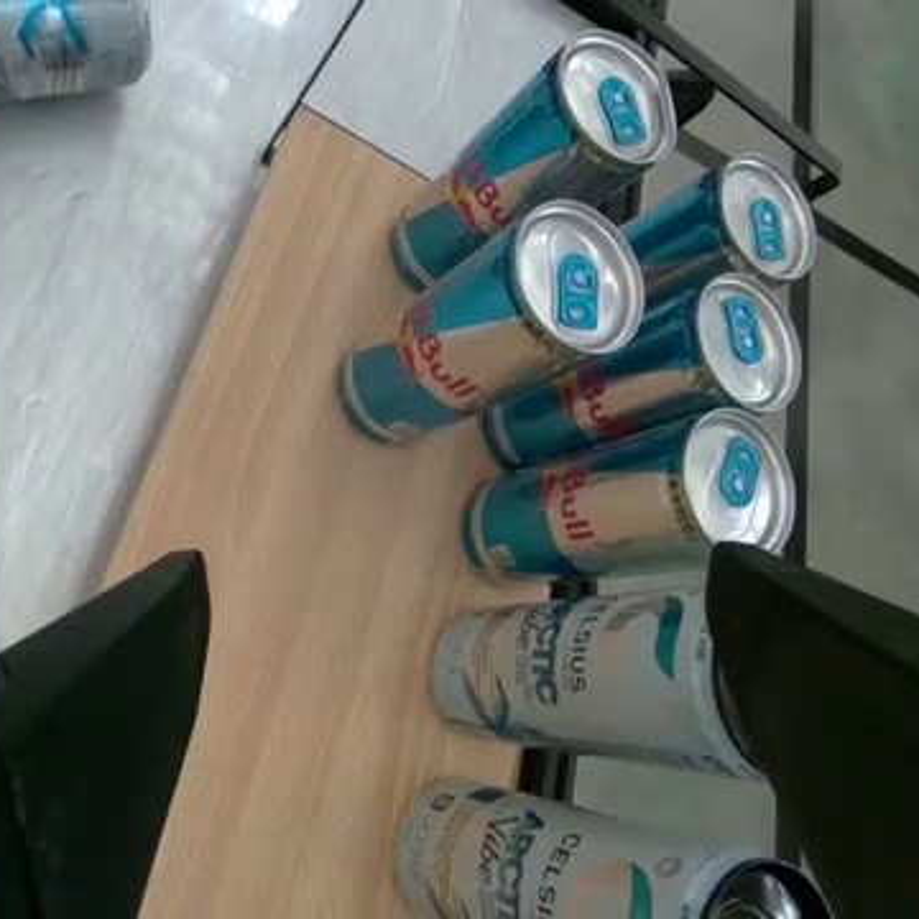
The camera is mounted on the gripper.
Prompt: To bring the blue-and-silver canned beverage at (624, 509) to the middle of the view, should the viewport pan right or left?
Response: right

Prompt: Could the gripper sweep through the whole right half of the photo and hit the blue canned beverage at (733, 225)?
Response: yes

Prompt: Suppose the blue canned beverage at (733, 225) were carried across to the other side of the gripper. Would the gripper then be to the left of it, as the camera sees it?
Response: no

Prompt: From the camera's point of view, which way should the gripper move to get away from the blue-and-silver canned beverage at (624, 509), left or right?
Response: left

Prompt: If the picture were flipped upside down, would the blue canned beverage at (733, 225) be below the blue-and-silver canned beverage at (624, 509)?
Response: yes

